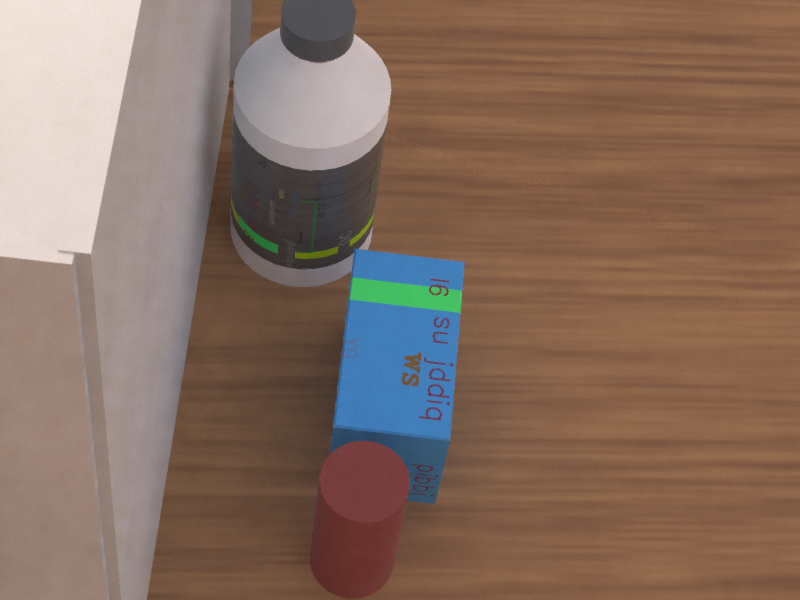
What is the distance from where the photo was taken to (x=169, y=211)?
68.8 centimetres

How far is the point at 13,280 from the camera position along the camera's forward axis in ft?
1.61

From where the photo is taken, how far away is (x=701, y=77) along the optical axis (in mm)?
959

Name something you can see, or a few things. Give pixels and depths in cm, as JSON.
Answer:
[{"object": "bottle", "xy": [307, 145], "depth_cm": 78.1}]

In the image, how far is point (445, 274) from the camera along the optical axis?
811mm

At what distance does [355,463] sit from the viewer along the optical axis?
2.438ft

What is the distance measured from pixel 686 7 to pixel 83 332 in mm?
545

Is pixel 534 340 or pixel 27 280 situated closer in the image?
pixel 27 280

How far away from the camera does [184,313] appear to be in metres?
0.81

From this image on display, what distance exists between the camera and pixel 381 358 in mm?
786

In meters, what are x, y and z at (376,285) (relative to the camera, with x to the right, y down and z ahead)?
(-0.010, -0.006, 0.805)

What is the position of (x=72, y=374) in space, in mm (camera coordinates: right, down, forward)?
(-92, 21, 532)

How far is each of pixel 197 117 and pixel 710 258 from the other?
0.27 metres

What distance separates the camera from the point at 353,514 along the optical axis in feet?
2.40

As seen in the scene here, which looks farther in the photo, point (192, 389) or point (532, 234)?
point (532, 234)

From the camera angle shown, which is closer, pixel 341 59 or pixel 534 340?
pixel 341 59

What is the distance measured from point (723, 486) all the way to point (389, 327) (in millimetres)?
168

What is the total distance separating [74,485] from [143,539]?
0.492 feet
